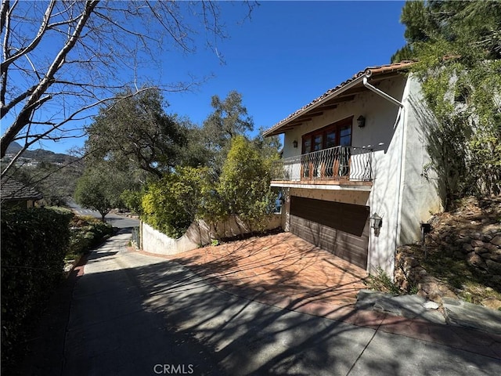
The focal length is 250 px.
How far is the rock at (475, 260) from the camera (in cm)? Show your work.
Endpoints: (468, 256), (486, 266)
Real size ≈ 37.7 cm
Size in the image = √((486 − 468)² + (266 − 256)²) = 21 px
Distance = focal length × real size ÷ size in the image = 250 × 37.7 ÷ 21 = 448.8 cm
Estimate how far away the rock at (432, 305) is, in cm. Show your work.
Endpoints: (423, 304), (439, 305)
Real size ≈ 25.8 cm
Size in the image = √((439 − 423)² + (305 − 304)²) = 16 px
Distance = focal length × real size ÷ size in the image = 250 × 25.8 ÷ 16 = 403.1 cm
